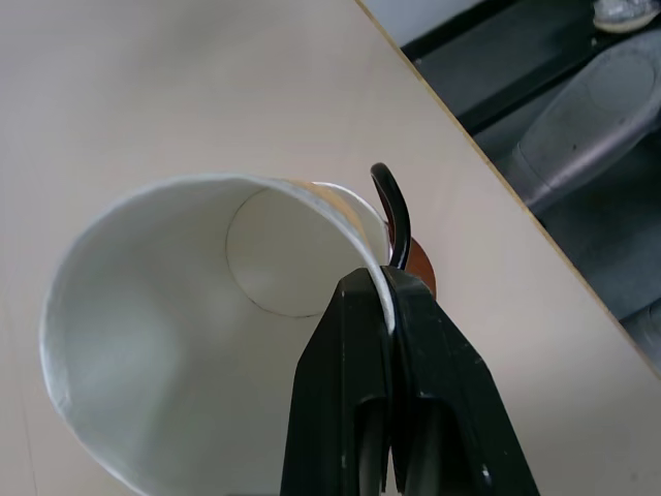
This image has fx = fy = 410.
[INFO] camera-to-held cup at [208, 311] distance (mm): 134
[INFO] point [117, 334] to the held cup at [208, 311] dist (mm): 43
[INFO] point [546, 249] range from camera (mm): 257
